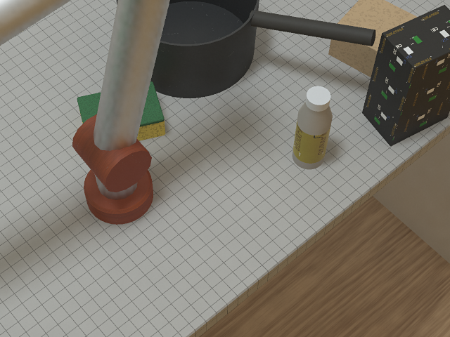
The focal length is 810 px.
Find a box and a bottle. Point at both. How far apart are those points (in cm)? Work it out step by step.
Box: pixel (410, 77), depth ≈ 100.2 cm
Bottle: pixel (313, 129), depth ≈ 102.6 cm
Difference in the image plane ≈ 13.4 cm
Depth difference = 102.6 - 100.2 = 2.4 cm
Total distance = √(difference in the image plane² + depth difference²) = √(13.4² + 2.4²) = 13.6 cm
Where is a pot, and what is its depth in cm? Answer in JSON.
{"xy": [229, 51], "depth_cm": 110.9}
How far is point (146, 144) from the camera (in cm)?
112.2
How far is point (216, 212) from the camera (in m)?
1.063
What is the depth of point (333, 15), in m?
1.262
